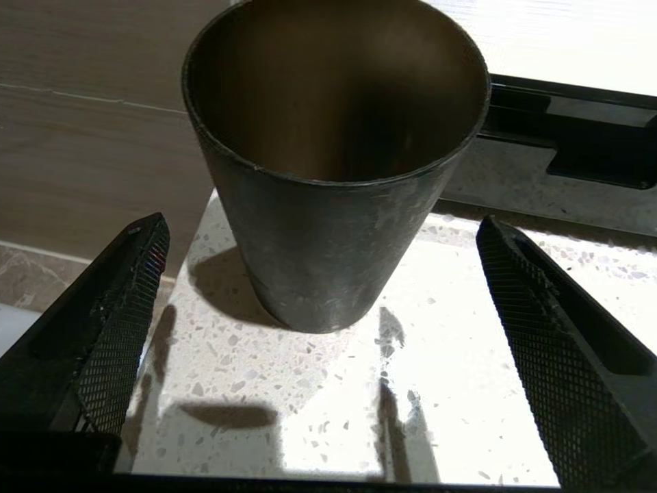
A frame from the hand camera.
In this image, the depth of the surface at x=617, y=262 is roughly 0.222 m.
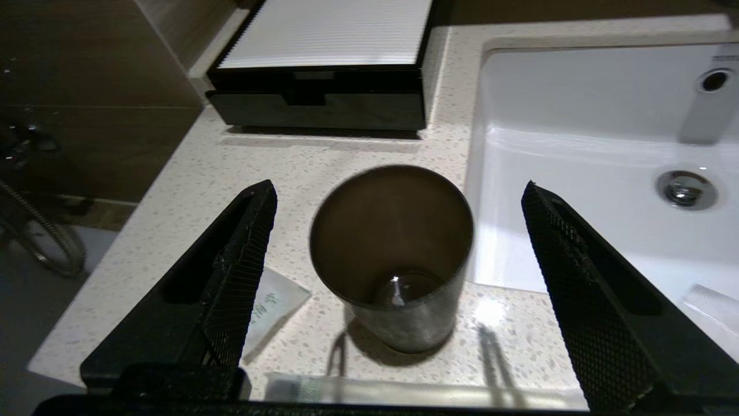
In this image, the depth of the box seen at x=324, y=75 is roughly 0.333 m.
